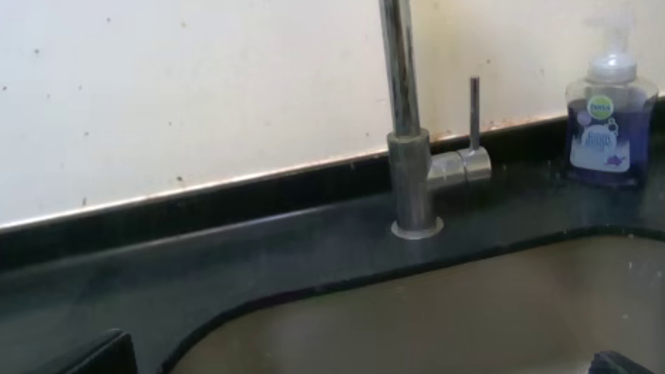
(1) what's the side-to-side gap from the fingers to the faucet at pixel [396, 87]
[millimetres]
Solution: 7 mm to the right
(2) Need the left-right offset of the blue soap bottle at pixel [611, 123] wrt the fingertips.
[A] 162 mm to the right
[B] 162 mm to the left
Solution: [A] 162 mm to the right
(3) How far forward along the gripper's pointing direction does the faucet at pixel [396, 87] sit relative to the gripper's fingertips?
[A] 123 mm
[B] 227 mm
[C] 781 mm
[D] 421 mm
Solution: [B] 227 mm
